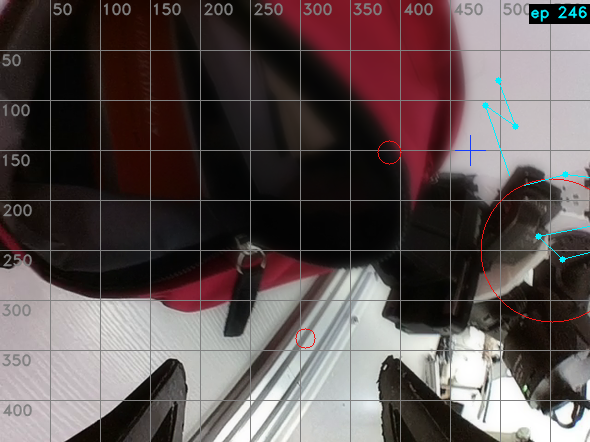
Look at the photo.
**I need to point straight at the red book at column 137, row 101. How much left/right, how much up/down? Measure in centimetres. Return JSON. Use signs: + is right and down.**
{"right_cm": -8.2, "down_cm": -7.8}

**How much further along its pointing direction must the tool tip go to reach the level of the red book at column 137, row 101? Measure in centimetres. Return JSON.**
{"estimate_cm": 10.0}

